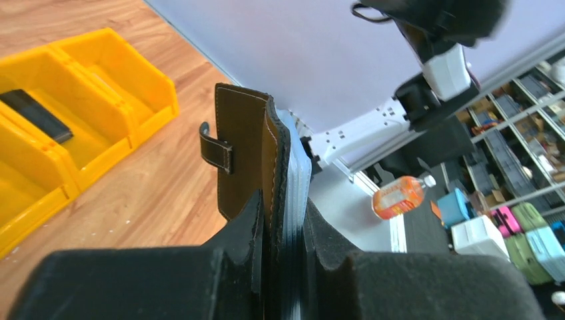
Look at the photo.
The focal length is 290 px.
1. How much distance separates the camera from pixel (464,63)?
16.9 inches.
2. Estimate the true distance between pixel (107,41) and pixel (446,224).
169.2 inches.
3. what depth is pixel (446,224) at
152.2 inches.
4. How far does pixel (365,203) lie from the point of view of this shot?
37.1 inches.
5. Looking at this photo, what's the depth of pixel (542,181)?
149.5 inches.
6. How far is pixel (107,41) from me, looking through this camera?
19.6 inches.
